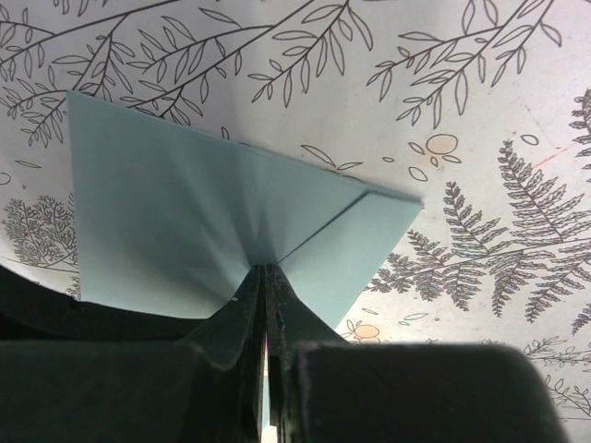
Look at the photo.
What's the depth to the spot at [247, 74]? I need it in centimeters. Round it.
10 centimeters

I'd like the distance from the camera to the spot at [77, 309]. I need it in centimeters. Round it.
11 centimeters

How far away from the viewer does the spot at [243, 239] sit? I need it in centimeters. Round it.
14 centimeters

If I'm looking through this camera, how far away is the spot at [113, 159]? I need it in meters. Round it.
0.12 meters

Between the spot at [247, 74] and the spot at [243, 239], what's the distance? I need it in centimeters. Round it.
6 centimeters

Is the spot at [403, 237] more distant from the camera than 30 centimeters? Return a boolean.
False

